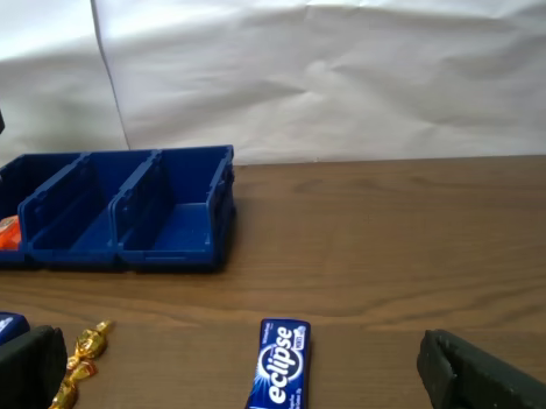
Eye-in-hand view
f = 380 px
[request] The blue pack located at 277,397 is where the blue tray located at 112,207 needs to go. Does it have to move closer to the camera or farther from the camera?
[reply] closer
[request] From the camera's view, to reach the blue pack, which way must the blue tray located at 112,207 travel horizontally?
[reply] right
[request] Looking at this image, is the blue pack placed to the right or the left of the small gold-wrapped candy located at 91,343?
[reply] right
